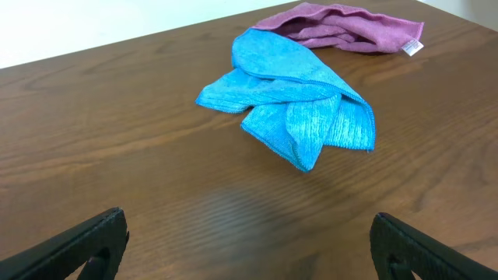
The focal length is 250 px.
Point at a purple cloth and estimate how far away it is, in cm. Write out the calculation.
Pixel: (343, 26)
Edges: (261, 21), (420, 33)
Apparent size = sqrt((420 - 261)^2 + (33 - 21)^2) = 159 px
True size ≈ 25.0 cm
Depth = focal length * true size / apparent size = 250 * 25.0 / 159 = 39.3 cm
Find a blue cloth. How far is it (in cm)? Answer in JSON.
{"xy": [310, 113], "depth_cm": 29.0}
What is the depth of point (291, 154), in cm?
27.1
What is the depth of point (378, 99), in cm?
33.0
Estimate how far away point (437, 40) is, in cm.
41.6
